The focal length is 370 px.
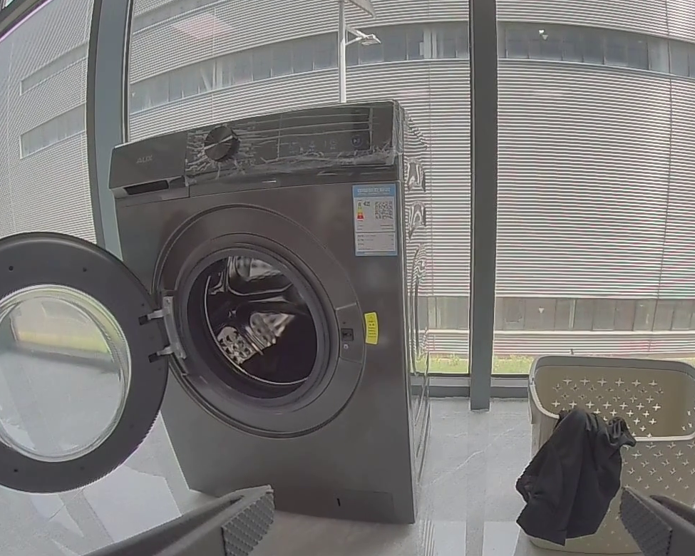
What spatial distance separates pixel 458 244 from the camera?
3.872ft

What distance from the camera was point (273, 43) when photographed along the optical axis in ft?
4.177

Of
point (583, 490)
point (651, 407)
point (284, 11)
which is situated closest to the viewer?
point (583, 490)

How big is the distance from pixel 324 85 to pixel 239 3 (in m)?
0.535

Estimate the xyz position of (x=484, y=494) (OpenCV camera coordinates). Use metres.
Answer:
(0.306, 0.516, 0.748)

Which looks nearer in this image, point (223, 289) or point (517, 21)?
point (223, 289)

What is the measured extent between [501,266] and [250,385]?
841 millimetres

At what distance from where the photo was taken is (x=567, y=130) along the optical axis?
99.8cm

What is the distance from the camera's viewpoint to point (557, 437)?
1.517ft

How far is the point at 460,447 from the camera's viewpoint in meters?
0.936

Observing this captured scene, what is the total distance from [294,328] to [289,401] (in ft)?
0.457

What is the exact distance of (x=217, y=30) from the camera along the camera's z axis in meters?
1.322

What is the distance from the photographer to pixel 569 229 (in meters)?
1.057

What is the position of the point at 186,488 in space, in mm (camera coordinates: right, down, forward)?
(-447, 535, 878)

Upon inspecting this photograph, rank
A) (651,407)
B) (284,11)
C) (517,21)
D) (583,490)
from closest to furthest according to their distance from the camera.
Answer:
(583,490) < (651,407) < (517,21) < (284,11)

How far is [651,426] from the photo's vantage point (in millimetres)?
607

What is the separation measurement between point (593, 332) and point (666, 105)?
0.847 metres

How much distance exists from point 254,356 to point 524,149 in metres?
0.978

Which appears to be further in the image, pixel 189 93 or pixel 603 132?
pixel 189 93

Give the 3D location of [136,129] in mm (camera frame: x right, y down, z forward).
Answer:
(-927, -635, 1500)

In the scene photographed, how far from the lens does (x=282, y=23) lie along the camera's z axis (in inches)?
49.25

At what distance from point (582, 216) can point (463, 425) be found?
30.80 inches

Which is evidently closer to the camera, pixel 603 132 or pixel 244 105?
pixel 603 132
